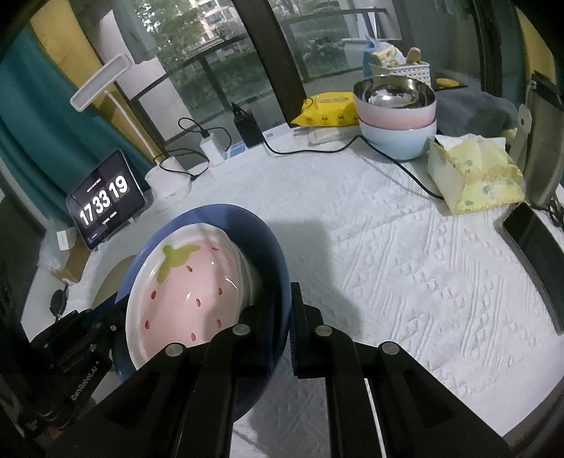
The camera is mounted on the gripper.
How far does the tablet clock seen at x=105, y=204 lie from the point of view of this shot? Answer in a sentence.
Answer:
I'd say 429 mm.
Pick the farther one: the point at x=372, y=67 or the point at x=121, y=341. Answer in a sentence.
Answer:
I'd go with the point at x=372, y=67.
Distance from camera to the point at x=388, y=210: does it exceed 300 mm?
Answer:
no
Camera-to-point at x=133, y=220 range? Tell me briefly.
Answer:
Estimated at 447 mm.
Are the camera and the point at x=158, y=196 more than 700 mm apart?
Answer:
no
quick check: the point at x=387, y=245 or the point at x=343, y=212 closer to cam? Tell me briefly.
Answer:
The point at x=387, y=245, it seems.
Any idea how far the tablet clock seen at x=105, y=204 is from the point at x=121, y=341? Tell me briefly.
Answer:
Around 470 mm.
